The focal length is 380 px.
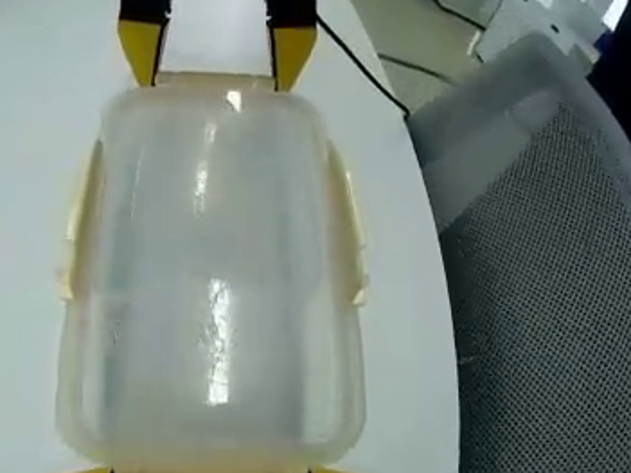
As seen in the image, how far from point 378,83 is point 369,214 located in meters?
0.175

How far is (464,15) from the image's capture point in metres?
3.033

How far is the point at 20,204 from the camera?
0.661 ft

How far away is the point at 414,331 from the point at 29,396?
0.241 meters

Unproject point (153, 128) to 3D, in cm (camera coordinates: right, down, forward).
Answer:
(-8.4, -6.1, 18.7)

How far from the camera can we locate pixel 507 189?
0.289m

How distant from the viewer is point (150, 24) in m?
0.148

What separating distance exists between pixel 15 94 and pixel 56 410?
11.08 inches

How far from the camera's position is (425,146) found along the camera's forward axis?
358 millimetres

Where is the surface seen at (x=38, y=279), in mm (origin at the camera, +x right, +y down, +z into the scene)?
(-163, 21, 182)

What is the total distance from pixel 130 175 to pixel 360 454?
19.9 cm

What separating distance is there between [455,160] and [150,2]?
0.281 m

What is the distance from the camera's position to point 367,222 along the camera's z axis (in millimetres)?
277

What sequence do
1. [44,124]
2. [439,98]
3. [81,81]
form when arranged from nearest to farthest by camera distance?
[44,124], [81,81], [439,98]

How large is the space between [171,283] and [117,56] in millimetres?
269

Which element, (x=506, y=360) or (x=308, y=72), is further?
(x=308, y=72)

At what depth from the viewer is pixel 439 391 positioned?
22.9cm

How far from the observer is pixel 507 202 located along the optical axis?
28.8cm

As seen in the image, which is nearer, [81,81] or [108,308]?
[108,308]

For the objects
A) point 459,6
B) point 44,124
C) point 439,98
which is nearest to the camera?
point 44,124

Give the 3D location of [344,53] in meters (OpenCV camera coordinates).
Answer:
(0.042, -0.207, 0.397)

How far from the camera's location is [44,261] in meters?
0.189

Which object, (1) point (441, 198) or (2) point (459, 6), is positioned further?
(2) point (459, 6)
